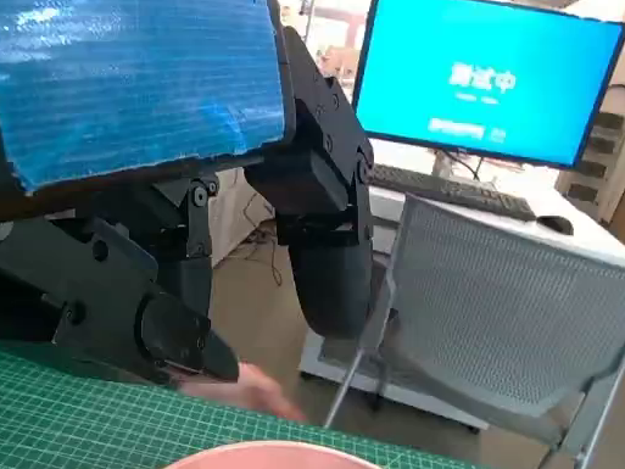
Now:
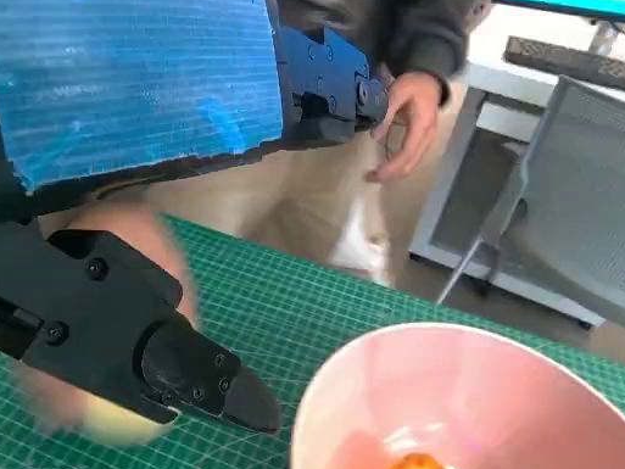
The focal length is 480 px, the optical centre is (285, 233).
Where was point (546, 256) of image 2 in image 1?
[421, 362]
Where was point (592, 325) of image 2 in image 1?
[479, 429]
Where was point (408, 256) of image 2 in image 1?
[299, 375]
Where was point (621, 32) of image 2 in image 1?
[455, 159]
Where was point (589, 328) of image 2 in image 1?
[477, 432]
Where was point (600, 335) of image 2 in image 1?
[488, 439]
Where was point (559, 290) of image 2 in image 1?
[438, 396]
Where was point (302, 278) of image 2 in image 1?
[143, 405]
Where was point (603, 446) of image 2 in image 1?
out of view
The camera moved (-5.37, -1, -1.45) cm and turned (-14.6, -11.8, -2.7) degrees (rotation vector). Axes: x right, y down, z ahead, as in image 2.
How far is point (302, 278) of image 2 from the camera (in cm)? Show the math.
In image 1: (143, 405)
Lens distortion: small
Without the rotation = (143, 405) rotated by (14.6, 11.8, 2.7) degrees = (246, 268)
Shift in x = 246 - 302 = -56 px
Pixels from centre = 246 - 285 = -39 px
Depth = (focal length · move right - pixels from centre · move ahead) / shift = (480 · (-5.37) - (-39) · (-1.45)) / (-56) = (-2577.6 - 56.55) / (-56) = -2634.15 / (-56) = 47.0 cm
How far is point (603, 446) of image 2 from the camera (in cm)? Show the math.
In image 1: out of view, so can't triangulate
Depth by eye ≈ 26.6 cm
